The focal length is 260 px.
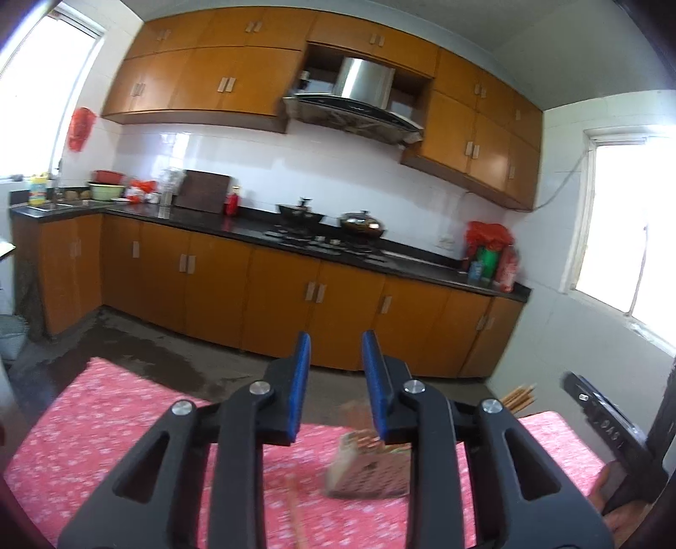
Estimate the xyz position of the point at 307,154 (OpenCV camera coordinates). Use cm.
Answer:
(-20.8, -88.0, 173.0)

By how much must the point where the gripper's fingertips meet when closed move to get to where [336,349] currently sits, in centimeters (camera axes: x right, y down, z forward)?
(-0.2, 40.3, 138.8)

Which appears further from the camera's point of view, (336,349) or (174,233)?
(336,349)

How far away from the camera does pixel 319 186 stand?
1796 mm

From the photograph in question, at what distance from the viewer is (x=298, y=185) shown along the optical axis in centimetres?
178.0

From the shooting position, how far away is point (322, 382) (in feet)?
4.828

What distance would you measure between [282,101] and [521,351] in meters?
2.351

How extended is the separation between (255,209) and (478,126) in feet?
5.688

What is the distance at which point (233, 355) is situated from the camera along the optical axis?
1.486 meters

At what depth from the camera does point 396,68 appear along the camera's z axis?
1321 millimetres

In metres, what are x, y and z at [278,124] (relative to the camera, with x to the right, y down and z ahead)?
(-0.376, -0.985, 1.455)

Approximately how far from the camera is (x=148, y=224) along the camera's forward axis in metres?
1.215

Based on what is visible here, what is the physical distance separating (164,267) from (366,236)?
124.5 cm

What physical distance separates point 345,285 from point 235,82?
1.464 meters

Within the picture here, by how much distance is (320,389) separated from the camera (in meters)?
1.403

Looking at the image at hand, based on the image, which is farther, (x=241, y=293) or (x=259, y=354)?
(x=259, y=354)

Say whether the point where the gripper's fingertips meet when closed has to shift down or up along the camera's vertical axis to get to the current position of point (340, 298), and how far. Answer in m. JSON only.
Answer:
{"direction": "down", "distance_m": 0.089}

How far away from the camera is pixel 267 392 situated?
74 mm

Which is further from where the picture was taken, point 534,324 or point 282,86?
point 534,324

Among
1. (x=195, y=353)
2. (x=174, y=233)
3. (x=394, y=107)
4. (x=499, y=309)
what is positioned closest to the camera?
(x=174, y=233)

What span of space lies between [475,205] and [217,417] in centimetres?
232.0

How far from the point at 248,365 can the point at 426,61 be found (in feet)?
7.674

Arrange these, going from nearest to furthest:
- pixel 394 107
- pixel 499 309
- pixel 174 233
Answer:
1. pixel 174 233
2. pixel 499 309
3. pixel 394 107

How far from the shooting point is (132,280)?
4.229ft

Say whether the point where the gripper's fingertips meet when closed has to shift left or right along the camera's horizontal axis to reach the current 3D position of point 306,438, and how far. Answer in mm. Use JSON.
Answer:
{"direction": "left", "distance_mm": 50}

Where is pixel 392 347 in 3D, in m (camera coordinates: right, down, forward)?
(0.347, 0.447, 1.550)

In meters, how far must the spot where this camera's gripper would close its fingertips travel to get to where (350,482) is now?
0.262
